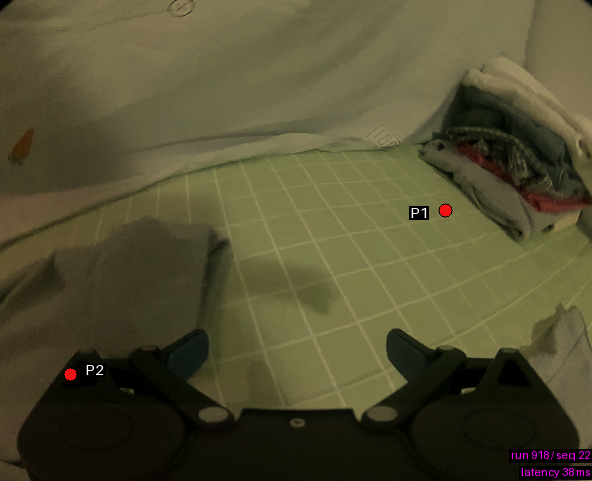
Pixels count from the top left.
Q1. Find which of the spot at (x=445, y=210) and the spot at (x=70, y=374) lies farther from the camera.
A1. the spot at (x=445, y=210)

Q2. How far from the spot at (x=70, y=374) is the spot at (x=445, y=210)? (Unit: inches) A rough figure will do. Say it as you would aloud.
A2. fifteen inches

